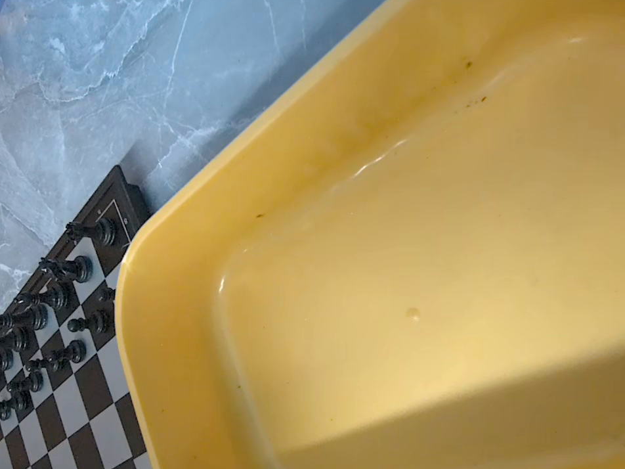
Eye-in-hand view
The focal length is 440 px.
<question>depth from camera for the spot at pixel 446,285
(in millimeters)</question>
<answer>192 mm</answer>
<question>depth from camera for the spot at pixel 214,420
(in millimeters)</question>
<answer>225 mm</answer>
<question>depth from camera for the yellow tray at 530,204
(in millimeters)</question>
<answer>179 mm</answer>
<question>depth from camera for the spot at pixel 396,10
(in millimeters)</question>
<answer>141 mm</answer>
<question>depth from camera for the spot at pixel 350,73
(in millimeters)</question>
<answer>156 mm</answer>
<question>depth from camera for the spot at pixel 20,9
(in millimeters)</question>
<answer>380 mm</answer>
